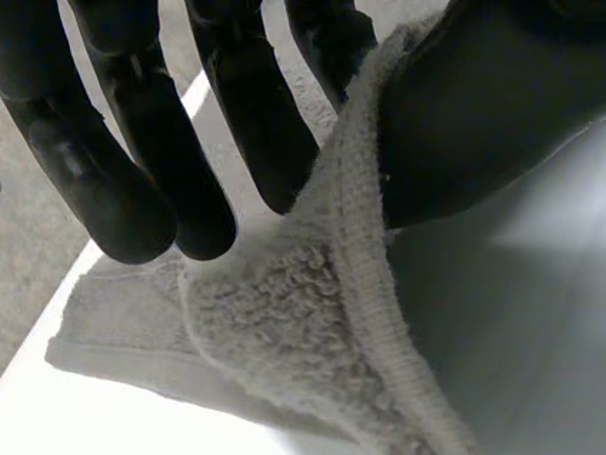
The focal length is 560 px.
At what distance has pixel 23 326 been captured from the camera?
55.9cm

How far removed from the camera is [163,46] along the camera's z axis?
0.637m

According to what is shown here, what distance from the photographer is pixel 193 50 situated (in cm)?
65.4

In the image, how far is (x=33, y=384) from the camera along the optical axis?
17.33 inches

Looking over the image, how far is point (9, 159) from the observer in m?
0.553

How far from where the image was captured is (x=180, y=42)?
2.121 feet
